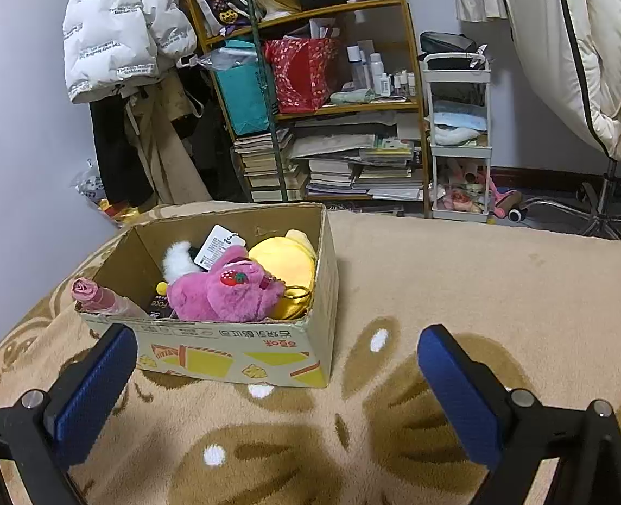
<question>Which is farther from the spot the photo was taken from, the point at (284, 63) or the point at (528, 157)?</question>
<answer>The point at (528, 157)</answer>
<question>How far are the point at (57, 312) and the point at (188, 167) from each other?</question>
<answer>Approx. 83 cm</answer>
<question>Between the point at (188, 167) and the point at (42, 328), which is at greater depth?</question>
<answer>The point at (188, 167)</answer>
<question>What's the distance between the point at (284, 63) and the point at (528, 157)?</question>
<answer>Approx. 98 cm</answer>
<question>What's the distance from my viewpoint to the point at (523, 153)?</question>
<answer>Approx. 108 cm</answer>
